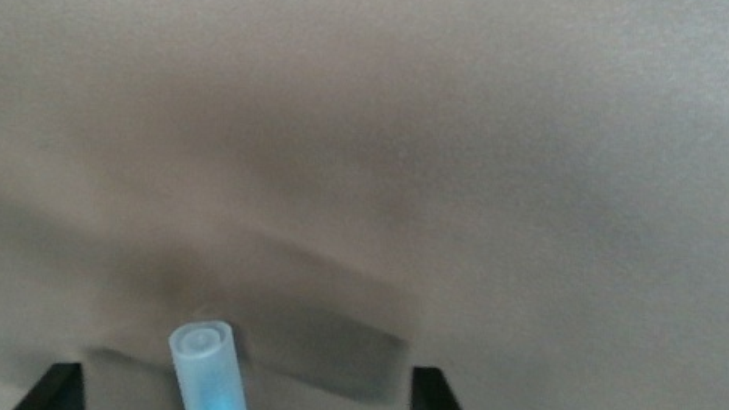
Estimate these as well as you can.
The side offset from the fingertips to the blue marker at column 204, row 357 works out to 1 cm left.
